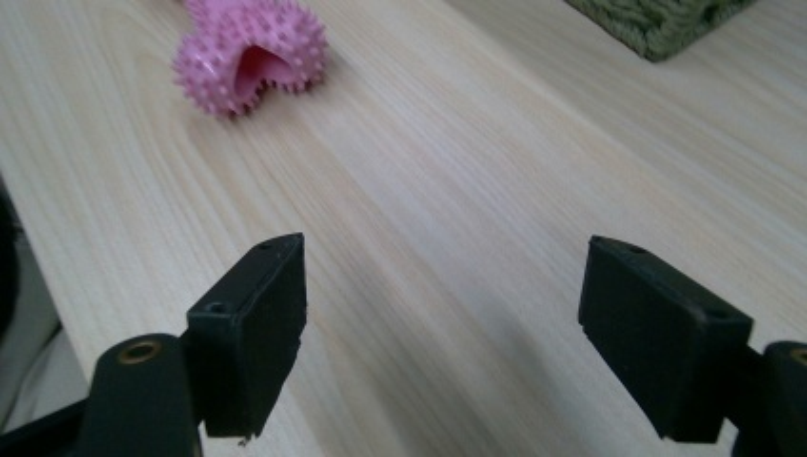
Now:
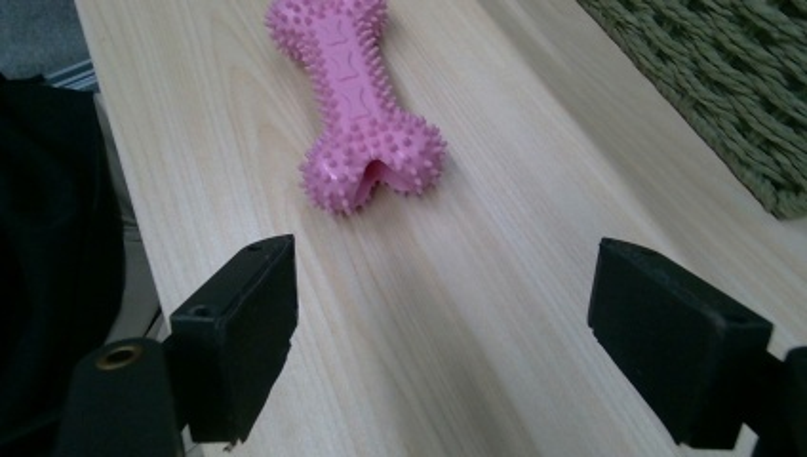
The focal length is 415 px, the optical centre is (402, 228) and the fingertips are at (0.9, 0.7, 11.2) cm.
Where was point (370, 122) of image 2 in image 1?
[241, 10]
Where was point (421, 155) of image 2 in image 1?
[296, 31]
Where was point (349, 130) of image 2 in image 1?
[219, 20]
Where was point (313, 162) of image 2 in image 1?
[182, 52]
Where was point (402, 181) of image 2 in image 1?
[284, 67]
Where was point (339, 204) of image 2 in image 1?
[218, 94]
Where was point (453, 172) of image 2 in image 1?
[342, 66]
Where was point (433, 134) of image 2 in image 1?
[307, 14]
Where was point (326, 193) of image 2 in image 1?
[200, 80]
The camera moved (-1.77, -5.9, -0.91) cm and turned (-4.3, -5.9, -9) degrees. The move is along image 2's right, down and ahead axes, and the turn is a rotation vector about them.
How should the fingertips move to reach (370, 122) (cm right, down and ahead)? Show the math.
Match in image 1: (241, 10)
Lens distortion: small
Without the rotation = (241, 10) rotated by (4.3, 5.9, 9) degrees = (321, -44)
Shift in y = -44 - 122 = -166 px
Pixels from centre = -44 - 228 = -272 px
Depth = (focal length * move down - pixels from centre * move ahead) / shift = (415 * (-5.9) - (-272) * (-0.91)) / (-166) = (-2448.5 - 247.52) / (-166) = -2696.02 / (-166) = 16.2 cm
Right of the camera = (x - centre x) * depth / focal length = (370 - 402) * 16.2 / 415 = -1.2 cm
Down from the camera = (y - centre y) * depth / focal length = (122 - 228) * 16.2 / 415 = -4.1 cm
Offset = (right, down, depth) - fingertips = (-1.2, -4.1, 16.2) - (0.9, 0.7, 11.2) = (-2.1, -4.8, 5.0) cm
Between the fingers? no
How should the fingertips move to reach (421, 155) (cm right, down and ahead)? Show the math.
Match in image 1: (296, 31)
Lens distortion: small
Without the rotation = (296, 31) rotated by (4.3, 5.9, 9) degrees = (372, -16)
Shift in y = -16 - 155 = -171 px
Pixels from centre = -16 - 228 = -244 px
Depth = (focal length * move down - pixels from centre * move ahead) / shift = (415 * (-5.9) - (-244) * (-0.91)) / (-171) = (-2448.5 - 222.04) / (-171) = -2670.54 / (-171) = 15.6 cm
Right of the camera = (x - centre x) * depth / focal length = (421 - 402) * 15.6 / 415 = 0.7 cm
Down from the camera = (y - centre y) * depth / focal length = (155 - 228) * 15.6 / 415 = -2.7 cm
Offset = (right, down, depth) - fingertips = (0.7, -2.7, 15.6) - (0.9, 0.7, 11.2) = (-0.2, -3.4, 4.4) cm
Between the fingers? no
